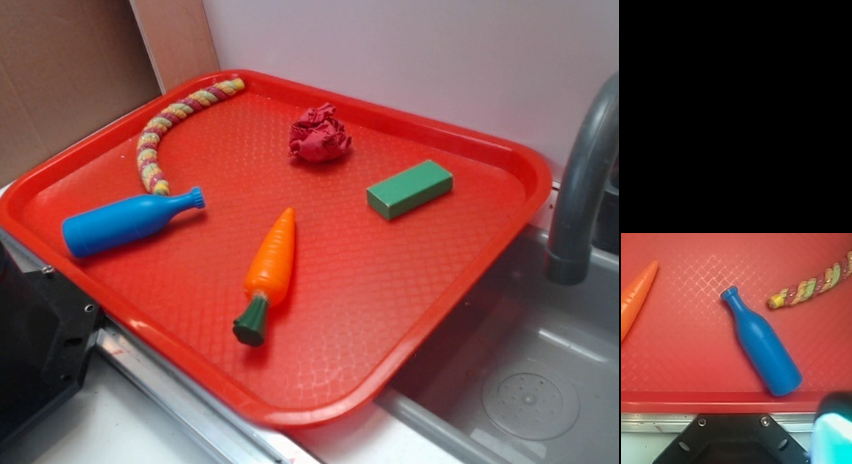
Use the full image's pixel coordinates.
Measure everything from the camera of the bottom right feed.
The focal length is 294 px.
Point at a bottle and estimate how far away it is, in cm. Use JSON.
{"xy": [763, 348], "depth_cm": 28.7}
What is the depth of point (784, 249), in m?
0.32
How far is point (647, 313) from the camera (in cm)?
31.7
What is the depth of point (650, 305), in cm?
31.8
